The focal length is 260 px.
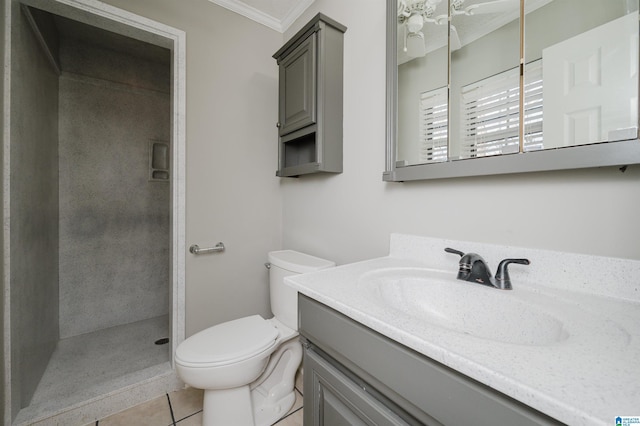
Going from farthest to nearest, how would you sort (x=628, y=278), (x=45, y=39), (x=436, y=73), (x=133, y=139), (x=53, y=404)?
(x=133, y=139) → (x=45, y=39) → (x=53, y=404) → (x=436, y=73) → (x=628, y=278)

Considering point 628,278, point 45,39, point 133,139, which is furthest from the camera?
point 133,139

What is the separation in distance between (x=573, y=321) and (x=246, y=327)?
4.14 feet

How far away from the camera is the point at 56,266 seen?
1933 mm

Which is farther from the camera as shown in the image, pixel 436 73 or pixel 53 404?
pixel 53 404

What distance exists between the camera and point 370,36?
1.26 meters

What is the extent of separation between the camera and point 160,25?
57.1 inches

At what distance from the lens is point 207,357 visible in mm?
1086

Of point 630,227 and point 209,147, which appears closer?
point 630,227

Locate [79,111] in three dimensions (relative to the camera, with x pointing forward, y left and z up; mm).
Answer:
(2021, 1895, 800)

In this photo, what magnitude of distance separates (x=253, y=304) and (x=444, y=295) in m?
1.39

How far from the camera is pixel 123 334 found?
6.73 ft

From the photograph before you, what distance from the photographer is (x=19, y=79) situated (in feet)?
4.03

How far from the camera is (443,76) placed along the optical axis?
98cm

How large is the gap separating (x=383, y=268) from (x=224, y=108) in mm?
1450

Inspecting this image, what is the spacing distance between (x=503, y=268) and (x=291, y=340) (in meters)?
1.12

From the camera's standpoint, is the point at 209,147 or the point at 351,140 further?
the point at 209,147

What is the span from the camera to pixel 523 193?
79 centimetres

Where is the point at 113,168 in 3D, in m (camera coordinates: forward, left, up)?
(2.17, 1.74, 0.38)

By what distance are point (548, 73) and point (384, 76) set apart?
0.63m

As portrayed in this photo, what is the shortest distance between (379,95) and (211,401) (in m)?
1.61

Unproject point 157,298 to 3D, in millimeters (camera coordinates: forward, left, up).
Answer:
(2381, 1508, -793)

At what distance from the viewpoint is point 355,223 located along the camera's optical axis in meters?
1.37
